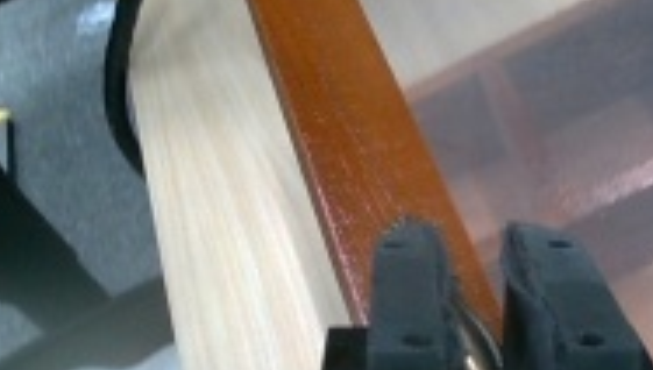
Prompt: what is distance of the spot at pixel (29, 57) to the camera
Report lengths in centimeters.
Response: 177.4 centimeters.

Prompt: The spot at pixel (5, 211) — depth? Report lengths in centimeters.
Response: 49.0 centimeters.

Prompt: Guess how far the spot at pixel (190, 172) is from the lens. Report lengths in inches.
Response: 13.5 inches.

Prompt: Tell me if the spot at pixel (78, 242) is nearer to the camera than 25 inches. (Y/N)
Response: N.

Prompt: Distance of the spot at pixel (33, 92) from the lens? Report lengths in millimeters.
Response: 1698 millimeters.

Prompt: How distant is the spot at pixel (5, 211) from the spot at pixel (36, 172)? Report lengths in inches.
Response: 44.4 inches.

